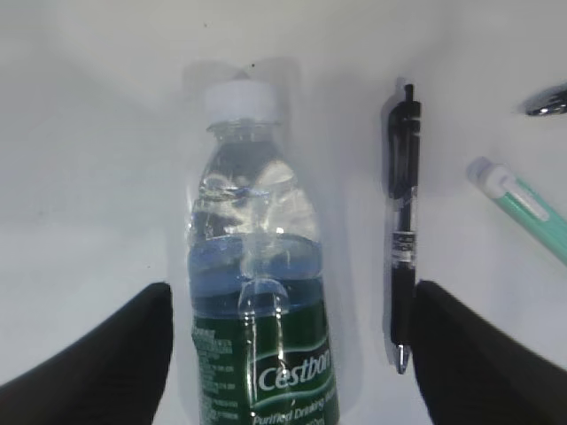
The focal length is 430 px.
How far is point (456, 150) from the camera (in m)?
0.230
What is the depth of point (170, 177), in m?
0.220
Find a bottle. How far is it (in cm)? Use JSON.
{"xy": [267, 367], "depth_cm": 16.7}
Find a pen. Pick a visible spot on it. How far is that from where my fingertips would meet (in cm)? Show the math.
Where the fingertips would meet: pixel (291, 313), depth: about 12.0 cm
Pen: pixel (404, 126), depth: about 21.9 cm
Ahead = object depth - fingertip depth = 21.9 - 12.0 = 9.9 cm
Right of the fingertips: about 5.8 cm
Down from the fingertips: about -6.8 cm
Total distance = sqrt(ahead^2 + right^2 + down^2) = sqrt(9.9^2 + 5.8^2 + (-6.8)^2) = 13.3 cm
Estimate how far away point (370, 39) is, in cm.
22.6
